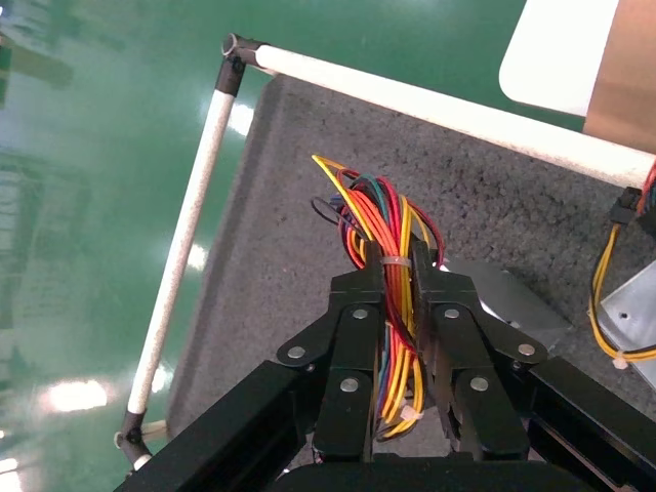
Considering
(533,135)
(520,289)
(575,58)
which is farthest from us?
(575,58)

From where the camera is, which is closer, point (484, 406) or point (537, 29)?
point (484, 406)

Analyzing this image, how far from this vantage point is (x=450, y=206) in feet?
1.568

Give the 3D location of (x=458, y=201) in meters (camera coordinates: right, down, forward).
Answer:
(0.141, -0.048, 0.471)

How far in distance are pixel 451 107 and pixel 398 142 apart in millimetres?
135

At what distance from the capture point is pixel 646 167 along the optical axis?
0.946 feet

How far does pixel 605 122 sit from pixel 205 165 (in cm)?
52.4

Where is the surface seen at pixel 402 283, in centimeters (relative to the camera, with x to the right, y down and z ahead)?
(2.7, 1.4, 16.1)

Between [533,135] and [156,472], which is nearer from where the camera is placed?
[156,472]

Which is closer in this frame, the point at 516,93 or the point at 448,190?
the point at 448,190

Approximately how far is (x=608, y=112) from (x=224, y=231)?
58.4 cm

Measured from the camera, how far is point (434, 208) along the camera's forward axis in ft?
1.615

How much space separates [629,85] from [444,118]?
152 millimetres

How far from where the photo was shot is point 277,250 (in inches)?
26.54

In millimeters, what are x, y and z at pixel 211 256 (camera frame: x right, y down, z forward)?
(-198, 19, 790)

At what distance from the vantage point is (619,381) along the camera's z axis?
35.7 centimetres

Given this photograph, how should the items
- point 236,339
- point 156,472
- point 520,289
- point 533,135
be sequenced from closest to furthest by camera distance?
point 156,472, point 533,135, point 520,289, point 236,339

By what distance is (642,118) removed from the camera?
0.341 m

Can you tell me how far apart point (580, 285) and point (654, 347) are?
20.5 cm

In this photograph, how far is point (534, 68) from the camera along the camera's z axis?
0.636 meters

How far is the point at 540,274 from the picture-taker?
1.329 ft

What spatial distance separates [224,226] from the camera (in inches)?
30.19

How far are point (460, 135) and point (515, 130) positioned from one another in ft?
0.399
